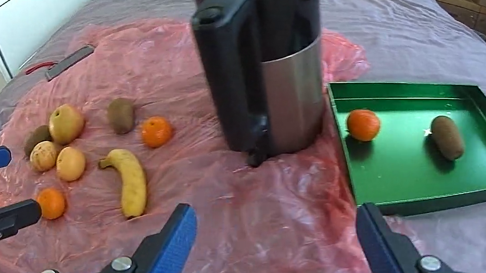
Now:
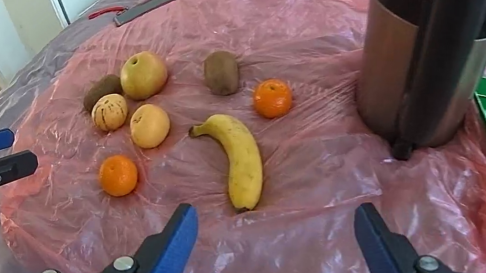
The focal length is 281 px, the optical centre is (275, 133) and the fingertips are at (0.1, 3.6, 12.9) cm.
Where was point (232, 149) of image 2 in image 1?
[123, 174]
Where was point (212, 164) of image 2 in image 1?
[113, 187]
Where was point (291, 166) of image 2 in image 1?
[165, 182]
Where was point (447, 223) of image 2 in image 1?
[286, 214]
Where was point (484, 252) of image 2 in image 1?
[329, 236]
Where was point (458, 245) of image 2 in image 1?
[294, 231]
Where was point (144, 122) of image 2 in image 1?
[65, 161]
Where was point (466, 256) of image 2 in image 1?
[301, 240]
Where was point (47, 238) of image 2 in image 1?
[5, 255]
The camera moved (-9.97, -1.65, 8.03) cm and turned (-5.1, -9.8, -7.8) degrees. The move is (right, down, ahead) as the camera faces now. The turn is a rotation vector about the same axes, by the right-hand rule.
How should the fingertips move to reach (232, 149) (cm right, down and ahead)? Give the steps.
Match in image 1: (123, 174)
Lens distortion: too large to triangulate
Depth by eye ≈ 27.5 cm
Right of the camera = (x - centre x) * depth / focal length = (232 - 275) * 27.5 / 281 = -4.2 cm
Down from the camera = (y - centre y) * depth / focal length = (149 - 133) * 27.5 / 281 = 1.6 cm
From the fingertips = (right, down, depth) - fingertips = (-4.2, 1.6, 27.5) - (0.1, 3.6, 12.9) = (-4.3, -2.0, 14.6) cm
Would closing now pinch that exact spot? no
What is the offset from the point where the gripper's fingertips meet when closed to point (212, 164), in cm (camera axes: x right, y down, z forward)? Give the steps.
Match in image 1: (113, 187)
Lens distortion: too large to triangulate
Depth by eye ≈ 29.0 cm
Right of the camera ≈ -6.7 cm
Down from the camera ≈ 3.2 cm
From the fingertips = (right, down, depth) - fingertips = (-6.7, 3.2, 29.0) - (0.1, 3.6, 12.9) = (-6.8, -0.4, 16.1) cm
Would closing now pinch that exact spot? no
